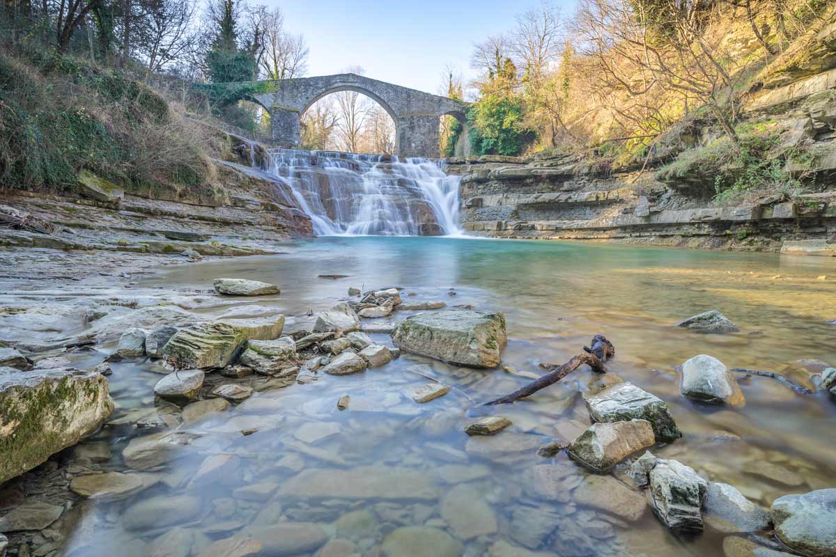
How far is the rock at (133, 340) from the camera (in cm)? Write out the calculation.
Edge pixels: (116, 346), (145, 346)
Real size: about 14.6 cm
Size in pixels = 145 - 116 = 29 px
Focal length: about 380 px
Depth = focal length * real size / size in pixels = 380 * 14.6 / 29 = 191.3 cm
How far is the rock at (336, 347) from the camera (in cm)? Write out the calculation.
Edge pixels: (319, 349), (351, 342)
Real size: about 18.1 cm
Size in pixels = sqrt((351 - 319)^2 + (349 - 342)^2) = 33 px
Depth = focal length * real size / size in pixels = 380 * 18.1 / 33 = 208.4 cm
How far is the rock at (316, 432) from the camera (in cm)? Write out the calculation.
Edge pixels: (294, 433), (339, 430)
Real size: about 16.2 cm
Size in pixels = sqrt((339 - 294)^2 + (433 - 430)^2) = 45 px
Depth = focal length * real size / size in pixels = 380 * 16.2 / 45 = 136.8 cm
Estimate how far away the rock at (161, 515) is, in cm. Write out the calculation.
Edge pixels: (122, 516), (200, 505)
Real size: about 19.7 cm
Size in pixels = sqrt((200 - 122)^2 + (516 - 505)^2) = 79 px
Depth = focal length * real size / size in pixels = 380 * 19.7 / 79 = 94.8 cm
